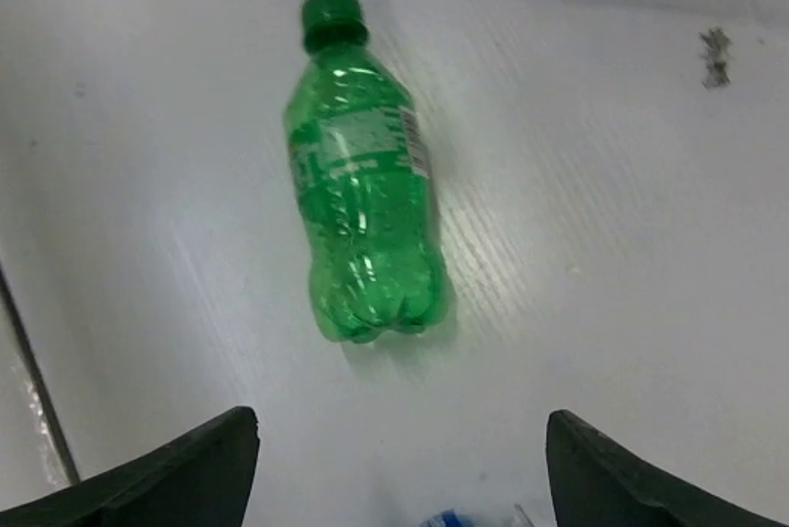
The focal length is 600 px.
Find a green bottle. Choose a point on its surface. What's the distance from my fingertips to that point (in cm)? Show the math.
Where the fingertips would meet: pixel (398, 422), depth: about 14.9 cm
Green bottle: pixel (359, 167), depth: about 24.8 cm
Ahead = object depth - fingertip depth = 24.8 - 14.9 = 9.9 cm
Right of the fingertips: about -2.0 cm
Down from the fingertips: about -9.3 cm
Straight-line distance = sqrt(ahead^2 + right^2 + down^2) = sqrt(9.9^2 + (-2.0)^2 + (-9.3)^2) = 13.7 cm
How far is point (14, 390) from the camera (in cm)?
32.1
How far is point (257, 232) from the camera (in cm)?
31.2
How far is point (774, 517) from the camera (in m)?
0.27
